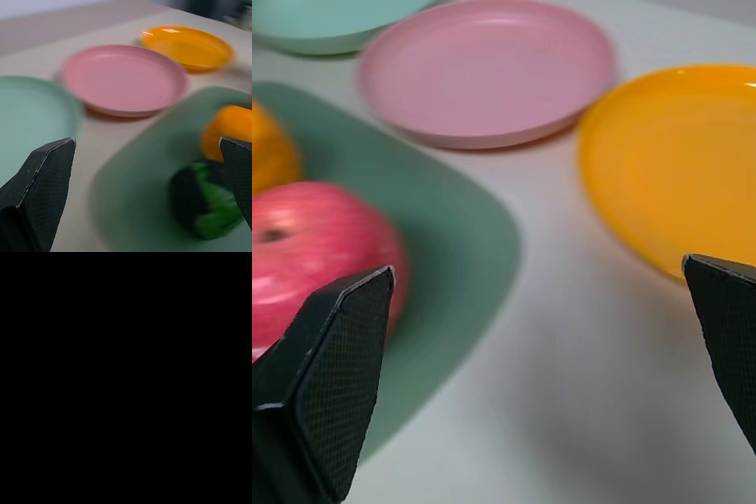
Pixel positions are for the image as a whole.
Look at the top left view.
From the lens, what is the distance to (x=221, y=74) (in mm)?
395

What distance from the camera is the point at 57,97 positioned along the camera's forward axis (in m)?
0.263

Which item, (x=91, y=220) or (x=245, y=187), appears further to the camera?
(x=91, y=220)

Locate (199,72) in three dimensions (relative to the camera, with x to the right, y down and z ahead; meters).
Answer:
(0.140, -0.102, 0.392)

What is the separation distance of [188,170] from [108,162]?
0.088 metres

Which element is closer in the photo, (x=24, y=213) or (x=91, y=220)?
(x=24, y=213)

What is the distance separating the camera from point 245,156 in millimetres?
79

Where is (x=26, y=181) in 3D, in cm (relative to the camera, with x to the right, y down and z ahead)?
(-3.0, 1.7, 6.2)

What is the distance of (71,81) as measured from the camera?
0.308 meters

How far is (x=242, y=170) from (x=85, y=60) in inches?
12.85

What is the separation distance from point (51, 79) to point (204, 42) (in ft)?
1.225

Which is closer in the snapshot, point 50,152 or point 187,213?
point 50,152

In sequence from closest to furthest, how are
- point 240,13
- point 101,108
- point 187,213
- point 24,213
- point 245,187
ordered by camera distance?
point 24,213 < point 245,187 < point 187,213 < point 101,108 < point 240,13

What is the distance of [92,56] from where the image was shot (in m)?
0.368

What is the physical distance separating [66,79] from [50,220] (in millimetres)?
259

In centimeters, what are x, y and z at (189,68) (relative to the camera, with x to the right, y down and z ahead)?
(11.8, -10.7, 38.5)

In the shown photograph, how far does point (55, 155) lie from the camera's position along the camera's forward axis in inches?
3.04

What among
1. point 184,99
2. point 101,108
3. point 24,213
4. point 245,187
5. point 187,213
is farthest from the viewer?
point 184,99

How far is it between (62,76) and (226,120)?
0.227 metres

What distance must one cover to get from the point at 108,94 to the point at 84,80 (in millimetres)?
49

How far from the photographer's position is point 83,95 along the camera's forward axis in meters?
0.289

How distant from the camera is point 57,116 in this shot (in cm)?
24.8

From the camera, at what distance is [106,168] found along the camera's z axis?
211mm
